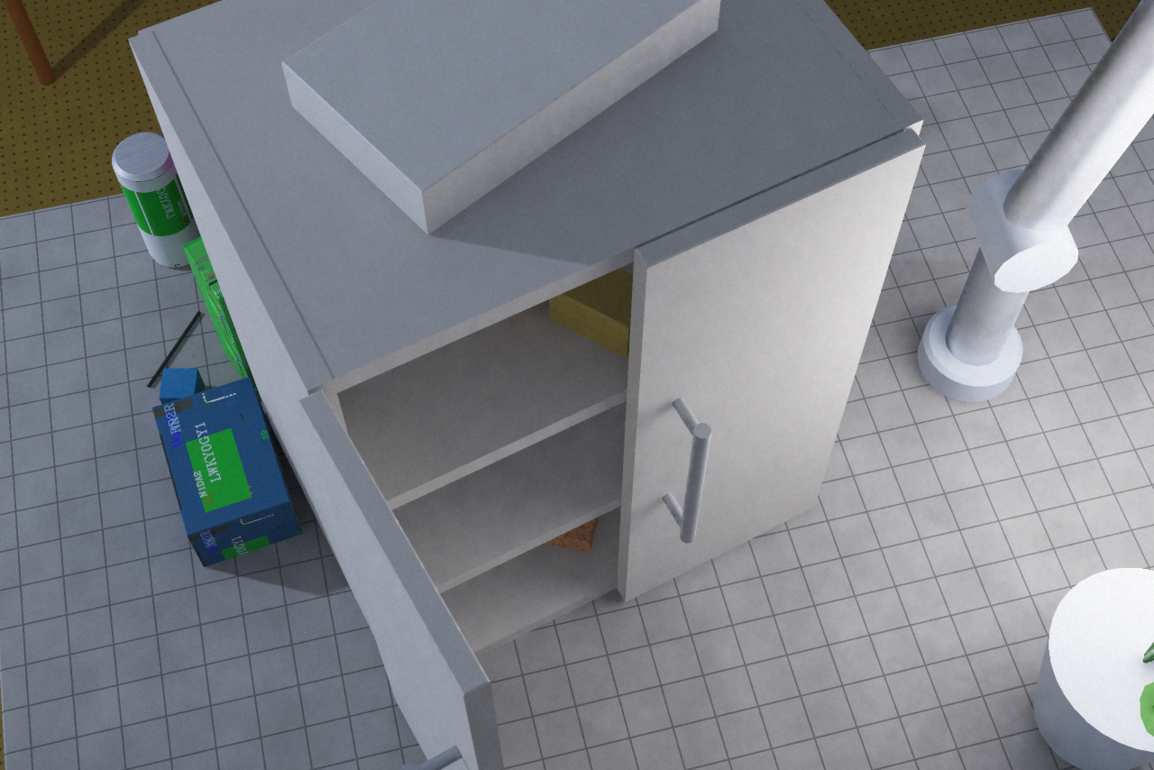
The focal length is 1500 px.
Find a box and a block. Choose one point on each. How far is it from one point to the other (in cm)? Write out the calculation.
Box: at (225, 472), depth: about 119.3 cm
Block: at (179, 383), depth: about 127.2 cm
Gap across the image: about 9.1 cm
Depth gap = 127.2 - 119.3 = 7.9 cm
Total distance = sqrt(gap across the image^2 + depth gap^2) = sqrt(9.1^2 + 7.9^2) = 12.1 cm
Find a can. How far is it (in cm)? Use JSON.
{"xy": [155, 197], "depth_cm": 127.4}
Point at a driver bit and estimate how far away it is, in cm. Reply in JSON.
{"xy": [173, 349], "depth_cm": 132.0}
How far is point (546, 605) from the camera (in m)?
1.19
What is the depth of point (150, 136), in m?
1.27
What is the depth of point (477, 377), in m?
0.94
